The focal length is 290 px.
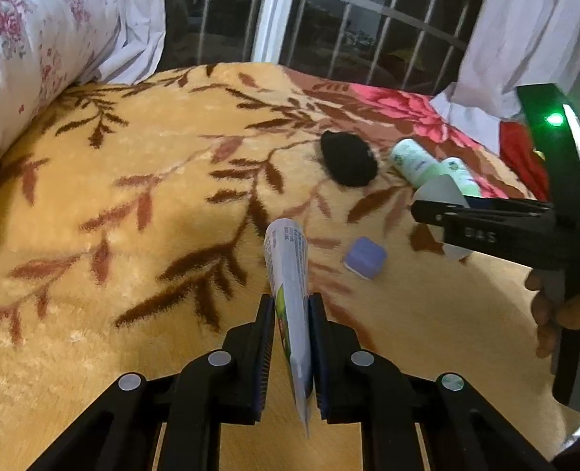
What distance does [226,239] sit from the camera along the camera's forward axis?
0.741 feet

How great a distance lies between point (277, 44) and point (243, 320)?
52.6cm

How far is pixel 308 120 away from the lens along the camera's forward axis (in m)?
0.419

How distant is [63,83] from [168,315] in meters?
0.381

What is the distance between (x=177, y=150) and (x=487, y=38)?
620mm

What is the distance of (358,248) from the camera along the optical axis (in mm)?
239

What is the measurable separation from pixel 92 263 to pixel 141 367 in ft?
0.307

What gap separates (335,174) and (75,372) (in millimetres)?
288

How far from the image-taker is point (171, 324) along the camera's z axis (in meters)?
0.160

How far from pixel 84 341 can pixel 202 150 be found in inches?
9.11

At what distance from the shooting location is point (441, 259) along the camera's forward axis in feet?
0.910

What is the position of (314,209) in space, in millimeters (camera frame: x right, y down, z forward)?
(23, -24, 277)

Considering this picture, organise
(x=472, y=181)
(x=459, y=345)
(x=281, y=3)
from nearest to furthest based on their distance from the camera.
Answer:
(x=459, y=345) → (x=472, y=181) → (x=281, y=3)

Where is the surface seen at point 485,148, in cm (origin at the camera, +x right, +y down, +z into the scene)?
(43.9, -19.5, 53.1)

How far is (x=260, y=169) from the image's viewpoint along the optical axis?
0.297m

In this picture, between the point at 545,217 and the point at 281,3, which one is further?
the point at 281,3

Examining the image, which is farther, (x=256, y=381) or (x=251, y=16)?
(x=251, y=16)

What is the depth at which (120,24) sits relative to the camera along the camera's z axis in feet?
1.243

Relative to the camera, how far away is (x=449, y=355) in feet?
0.567

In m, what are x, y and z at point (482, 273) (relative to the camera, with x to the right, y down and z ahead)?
(0.214, 0.042, 0.274)

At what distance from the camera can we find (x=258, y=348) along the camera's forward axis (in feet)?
0.271

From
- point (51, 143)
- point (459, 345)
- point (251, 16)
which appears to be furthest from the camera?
point (251, 16)

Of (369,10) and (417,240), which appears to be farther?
(369,10)
